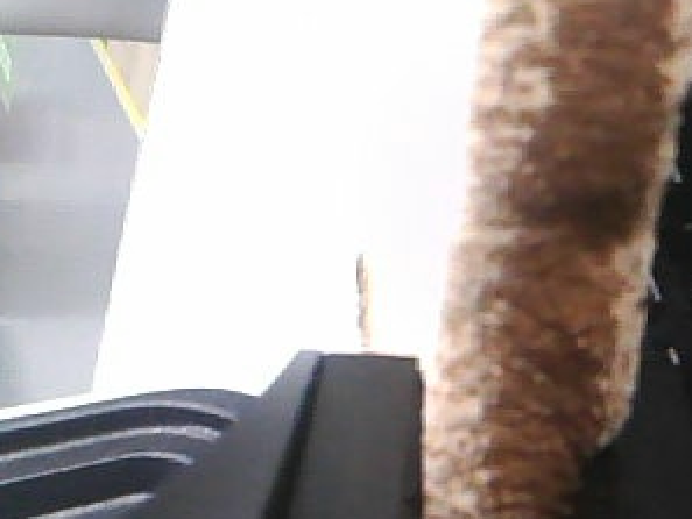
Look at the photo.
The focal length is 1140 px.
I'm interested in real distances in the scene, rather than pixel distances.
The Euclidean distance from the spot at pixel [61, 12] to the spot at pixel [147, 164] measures 62.7 cm.
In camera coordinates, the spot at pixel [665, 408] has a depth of 10.2 cm.
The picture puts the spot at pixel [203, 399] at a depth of 21.8 cm.
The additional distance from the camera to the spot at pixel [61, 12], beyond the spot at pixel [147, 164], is 57.0 cm.
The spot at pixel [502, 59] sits 7.9 cm from the camera.
